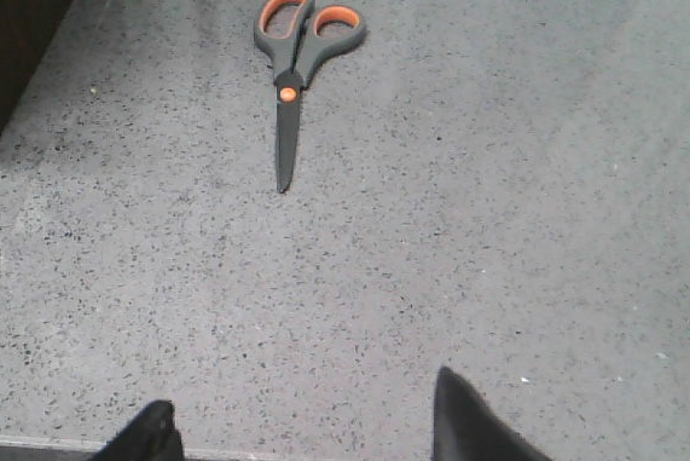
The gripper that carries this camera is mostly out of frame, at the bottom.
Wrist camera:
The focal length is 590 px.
1. Alignment to the scissors, two components please: lateral and vertical. Use inches.
0.2 in left / 2.7 in up
2. how far till the fingertips are even with the scissors
Use inches.
13.7 in
